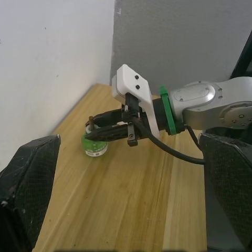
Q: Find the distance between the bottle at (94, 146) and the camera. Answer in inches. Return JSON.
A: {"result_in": 13.9}
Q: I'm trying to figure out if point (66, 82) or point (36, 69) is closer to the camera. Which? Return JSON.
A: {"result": "point (36, 69)"}
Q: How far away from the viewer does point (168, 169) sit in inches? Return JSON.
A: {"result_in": 14.5}
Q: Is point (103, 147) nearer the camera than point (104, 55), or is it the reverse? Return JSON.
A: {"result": "point (103, 147)"}
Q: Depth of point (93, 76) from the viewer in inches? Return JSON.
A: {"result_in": 21.4}
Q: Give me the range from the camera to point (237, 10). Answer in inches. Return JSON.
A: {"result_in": 21.4}
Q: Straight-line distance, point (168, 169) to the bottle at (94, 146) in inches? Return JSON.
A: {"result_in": 5.4}
